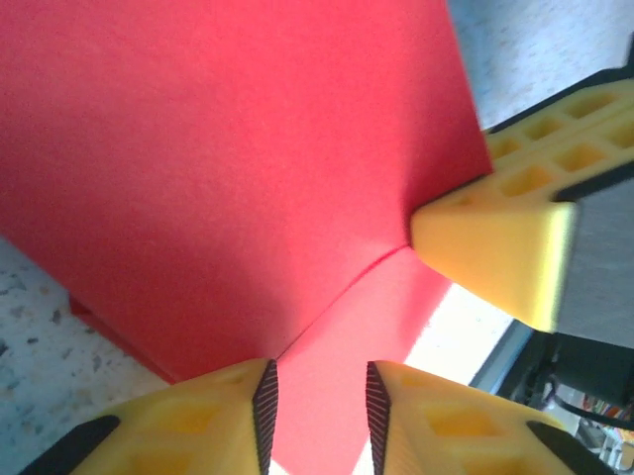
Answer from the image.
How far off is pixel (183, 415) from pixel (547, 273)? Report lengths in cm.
7.9 centimetres
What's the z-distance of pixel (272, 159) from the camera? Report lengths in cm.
7.7 centimetres
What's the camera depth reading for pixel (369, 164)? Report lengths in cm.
9.2 centimetres
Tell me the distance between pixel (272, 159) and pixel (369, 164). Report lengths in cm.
2.6 centimetres
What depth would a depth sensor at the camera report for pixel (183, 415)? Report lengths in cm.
6.7 centimetres
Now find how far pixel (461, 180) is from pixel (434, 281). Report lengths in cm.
3.9 centimetres
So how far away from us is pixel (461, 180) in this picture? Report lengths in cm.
10.0 centimetres
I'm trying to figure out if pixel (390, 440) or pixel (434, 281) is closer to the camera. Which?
pixel (390, 440)
